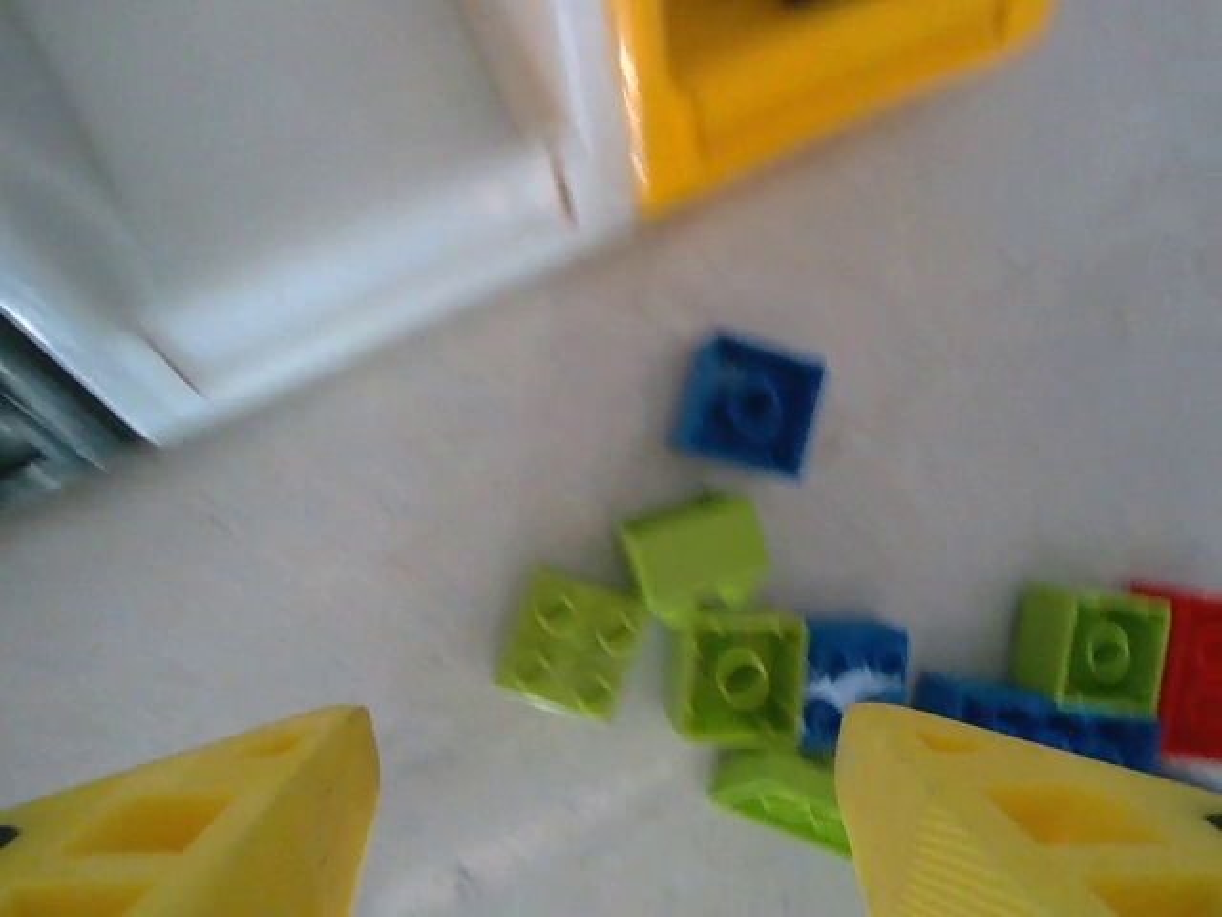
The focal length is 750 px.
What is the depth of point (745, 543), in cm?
18.1
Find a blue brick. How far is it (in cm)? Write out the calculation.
Position in the image: (749, 405)
Endpoints: (687, 387), (812, 422)
Size in pixels = √((812 - 687)² + (422 - 387)²) = 130 px
Real size ≈ 3.4 cm
Distance from the camera = focal length × real size / size in pixels = 750 × 3.4 / 130 = 19.6 cm
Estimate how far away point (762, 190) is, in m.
0.212
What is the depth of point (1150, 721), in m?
0.209
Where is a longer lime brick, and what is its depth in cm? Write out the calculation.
Position in the image: (1089, 648)
Endpoints: (1081, 704), (1098, 593)
Size in pixels = √((1098 - 1081)² + (704 - 593)²) = 112 px
Real size ≈ 3.2 cm
Distance from the camera = focal length × real size / size in pixels = 750 × 3.2 / 112 = 21.4 cm
